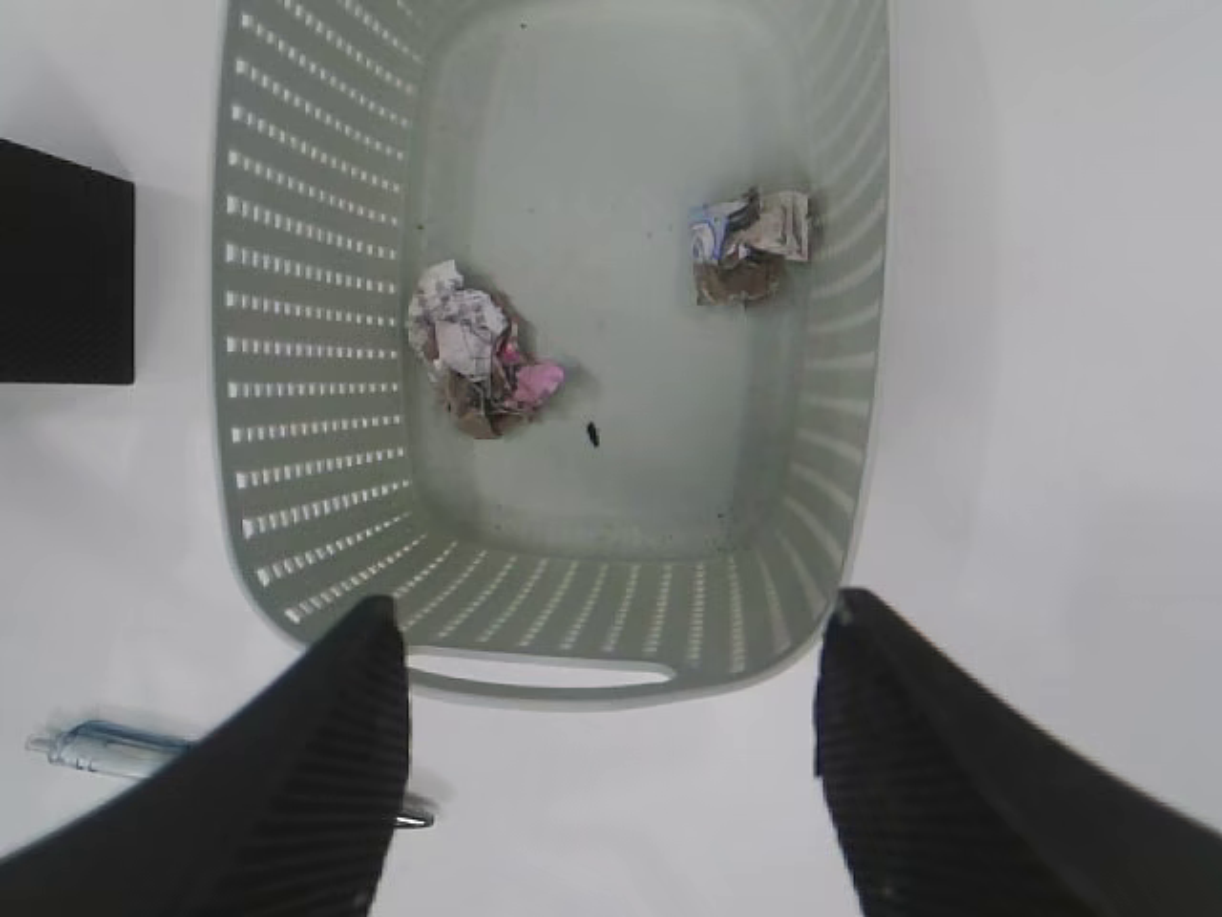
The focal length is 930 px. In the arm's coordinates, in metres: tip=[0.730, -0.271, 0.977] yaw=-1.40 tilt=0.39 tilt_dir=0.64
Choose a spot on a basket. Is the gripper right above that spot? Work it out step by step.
Basket: at (537, 142)
Where the gripper would land: (701, 459)
Error right in the image: about -0.054 m
Error up in the image: about 0.103 m
Image right, in the arm's axes = (cos(yaw), sin(yaw)) = (cos(-1.40), sin(-1.40)) = (0.170, -0.985)
Image up, in the arm's axes = (-sin(yaw), cos(yaw)) = (0.985, 0.170)
Move = error right * image right + error up * image up = -0.054 * (0.170, -0.985) + 0.103 * (0.985, 0.170) = (0.092, 0.071) m
New position = tip + move = (0.730, -0.271) + (0.092, 0.071) = (0.822, -0.200) m
Length of the move = sqrt(0.092^2 + 0.071^2) = 0.116 m
Lined up (within 0.02 m)? 0.116 >= 0.02, so no
